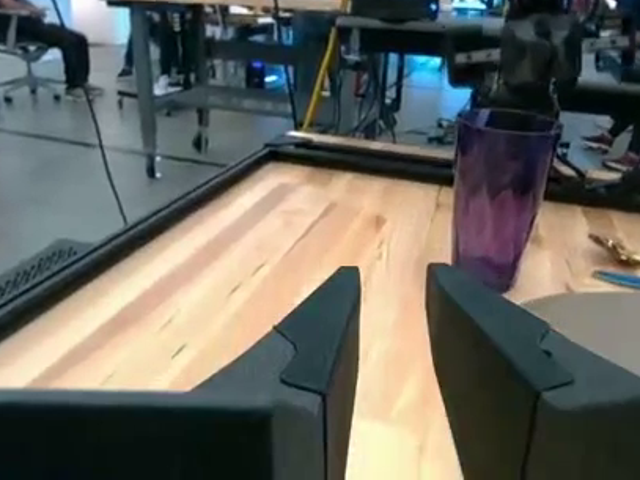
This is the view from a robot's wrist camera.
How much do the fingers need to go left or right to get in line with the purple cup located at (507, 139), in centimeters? right by 11.6 centimeters
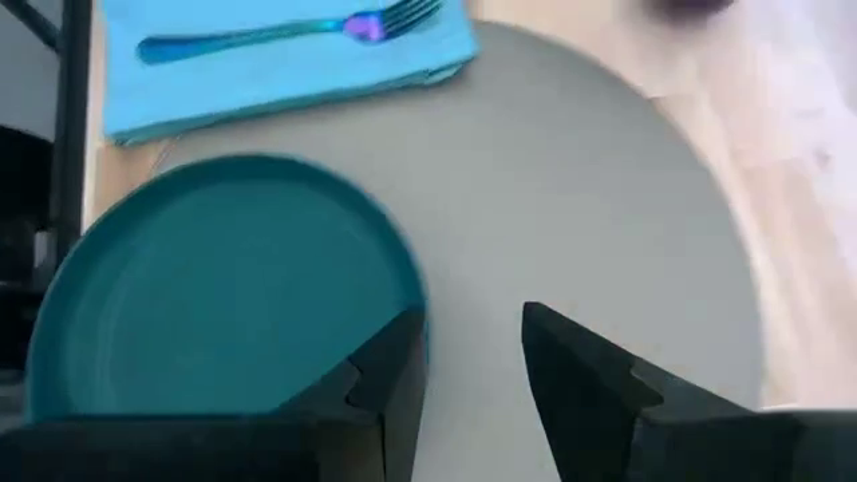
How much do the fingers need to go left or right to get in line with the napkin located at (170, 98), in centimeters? left by 17.6 centimeters
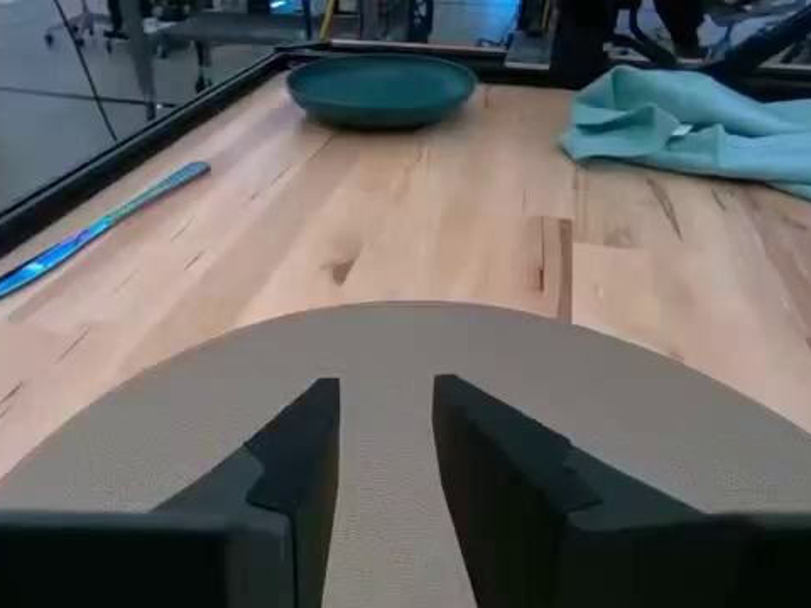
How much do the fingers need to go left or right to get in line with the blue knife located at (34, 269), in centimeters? left by 20.9 centimeters
